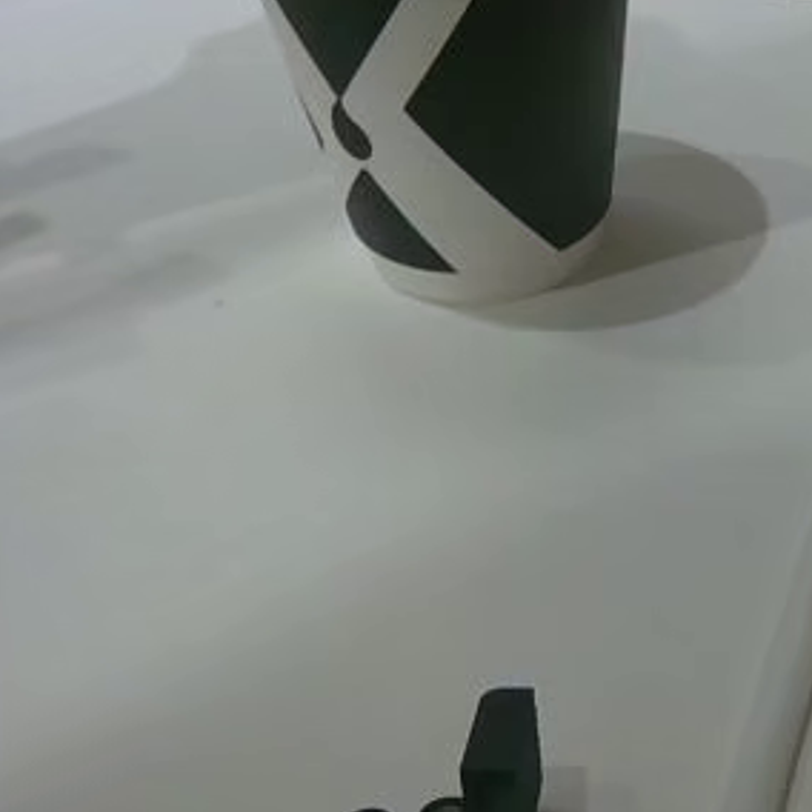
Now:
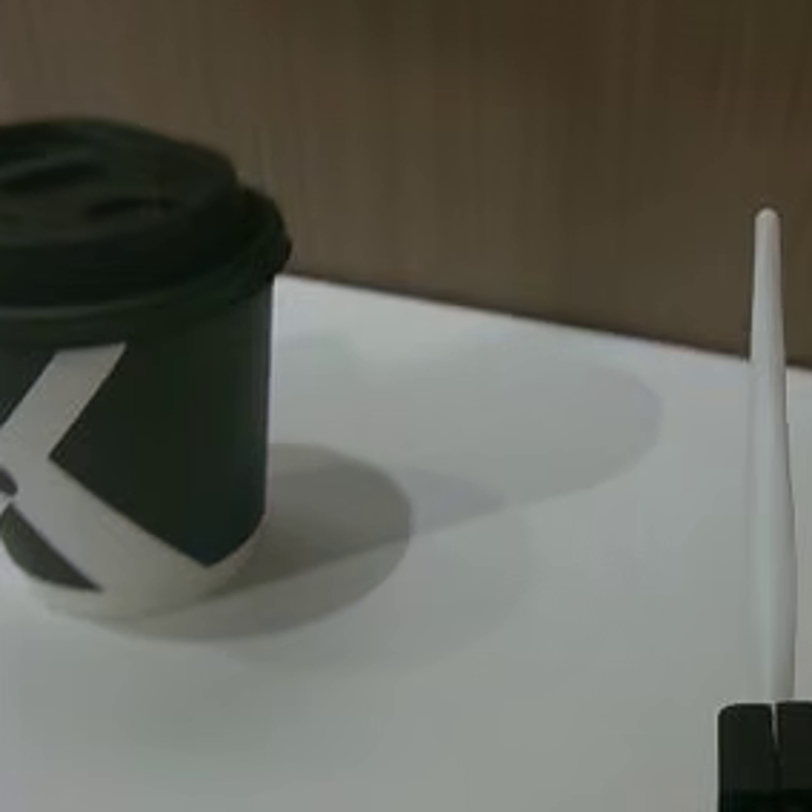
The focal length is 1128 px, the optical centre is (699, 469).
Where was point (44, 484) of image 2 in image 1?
[398, 139]
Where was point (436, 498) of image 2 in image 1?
[790, 191]
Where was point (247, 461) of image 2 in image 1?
[600, 128]
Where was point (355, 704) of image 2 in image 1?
[722, 401]
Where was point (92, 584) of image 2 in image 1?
[444, 264]
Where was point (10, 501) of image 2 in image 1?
[362, 167]
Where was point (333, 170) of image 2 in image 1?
out of view
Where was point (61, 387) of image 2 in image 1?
[420, 18]
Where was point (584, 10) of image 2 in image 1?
out of view
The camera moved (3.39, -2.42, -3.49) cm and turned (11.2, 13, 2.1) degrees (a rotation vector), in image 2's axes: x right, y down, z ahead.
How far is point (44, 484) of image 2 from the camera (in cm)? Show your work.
Match in image 1: (398, 139)
Lens distortion: small
Without the rotation = (398, 139) rotated by (-11.2, -13, -2.1) degrees = (109, 366)
Disparity in y = 366 - 484 = -118 px
Pixels from centre = 366 - 469 = -103 px
Depth = (focal length × move down - pixels from centre × move ahead) / disparity = (1128 × (-2.42) - (-103) × (-3.49)) / (-118) = (-2729.76 - 359.47) / (-118) = -3089.23 / (-118) = 26.2 cm
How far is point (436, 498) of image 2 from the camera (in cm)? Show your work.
Match in image 1: (790, 191)
Lens distortion: small
Without the rotation = (790, 191) rotated by (-11.2, -13, -2.1) degrees = (527, 418)
Disparity in x = 527 - 436 = 91 px
Pixels from centre = 527 - 699 = -172 px
Depth = (focal length × move right - pixels from centre × move ahead) / disparity = (1128 × 3.39 - (-172) × (-3.49)) / 91 = (3823.92 - 600.28) / 91 = 3223.64 / 91 = 35.4 cm
